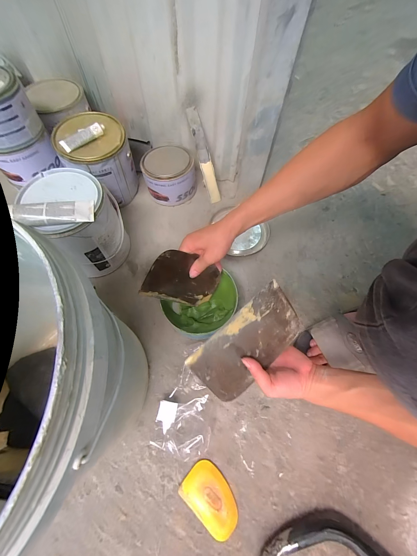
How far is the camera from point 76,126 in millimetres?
525

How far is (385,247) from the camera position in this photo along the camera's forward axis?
1.947ft

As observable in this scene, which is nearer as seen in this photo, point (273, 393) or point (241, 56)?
point (273, 393)

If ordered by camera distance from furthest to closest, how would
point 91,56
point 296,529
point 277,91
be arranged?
point 91,56, point 277,91, point 296,529

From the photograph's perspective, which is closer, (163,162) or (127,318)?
(127,318)

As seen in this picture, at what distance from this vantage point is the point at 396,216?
633mm

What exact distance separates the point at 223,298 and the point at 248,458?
11.65 inches

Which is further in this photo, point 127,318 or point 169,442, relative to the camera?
point 127,318

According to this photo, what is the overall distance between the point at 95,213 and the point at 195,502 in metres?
0.522

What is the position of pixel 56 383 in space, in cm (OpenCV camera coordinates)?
(-9.2, 6.4, 14.1)

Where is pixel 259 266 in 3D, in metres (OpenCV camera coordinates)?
(0.124, -0.027, 0.566)

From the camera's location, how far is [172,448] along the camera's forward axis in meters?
0.411

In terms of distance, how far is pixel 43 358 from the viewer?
431 mm

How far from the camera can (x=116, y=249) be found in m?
0.517

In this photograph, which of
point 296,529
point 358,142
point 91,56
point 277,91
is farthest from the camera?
point 91,56

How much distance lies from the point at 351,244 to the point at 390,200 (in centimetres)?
21.4

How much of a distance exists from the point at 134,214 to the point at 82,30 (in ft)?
1.304

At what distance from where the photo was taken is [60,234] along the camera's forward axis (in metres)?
0.405

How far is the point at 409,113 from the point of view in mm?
238

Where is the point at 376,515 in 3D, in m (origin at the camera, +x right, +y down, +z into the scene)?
(0.276, 0.391, 0.383)

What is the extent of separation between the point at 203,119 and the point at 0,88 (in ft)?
1.270

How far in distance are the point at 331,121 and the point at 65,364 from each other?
41.39 inches

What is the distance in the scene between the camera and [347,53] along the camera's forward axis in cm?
103.6
